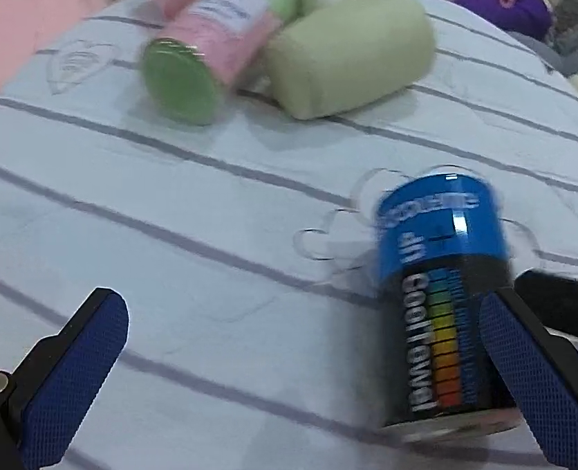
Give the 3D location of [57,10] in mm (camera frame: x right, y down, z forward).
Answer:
(-479, -434, 683)

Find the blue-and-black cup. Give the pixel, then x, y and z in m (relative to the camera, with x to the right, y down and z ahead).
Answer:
[439,302], at (0.055, 0.026, 0.150)

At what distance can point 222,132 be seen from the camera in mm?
269

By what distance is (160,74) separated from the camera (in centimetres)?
24.5

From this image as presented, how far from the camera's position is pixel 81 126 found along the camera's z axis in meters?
0.262

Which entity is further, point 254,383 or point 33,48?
point 33,48

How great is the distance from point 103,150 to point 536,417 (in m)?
0.264

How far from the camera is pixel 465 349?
0.452ft

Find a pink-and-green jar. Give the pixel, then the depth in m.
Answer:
(218, 43), 0.232 m

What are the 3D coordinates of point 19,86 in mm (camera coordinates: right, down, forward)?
(-222, -112, 281)

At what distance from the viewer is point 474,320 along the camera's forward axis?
0.468 feet

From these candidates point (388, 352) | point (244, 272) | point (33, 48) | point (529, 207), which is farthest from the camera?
point (33, 48)

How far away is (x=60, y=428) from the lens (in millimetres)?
75

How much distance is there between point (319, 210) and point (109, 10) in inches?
11.54

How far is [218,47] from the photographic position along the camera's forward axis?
23.2 centimetres

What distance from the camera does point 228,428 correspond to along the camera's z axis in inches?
6.84

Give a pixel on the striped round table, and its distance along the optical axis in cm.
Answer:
[173,240], 22.4 cm

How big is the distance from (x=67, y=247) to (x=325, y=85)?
0.177 meters

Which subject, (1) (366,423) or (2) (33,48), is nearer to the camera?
(1) (366,423)

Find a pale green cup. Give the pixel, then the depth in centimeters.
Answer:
[356, 60], 24.2 centimeters
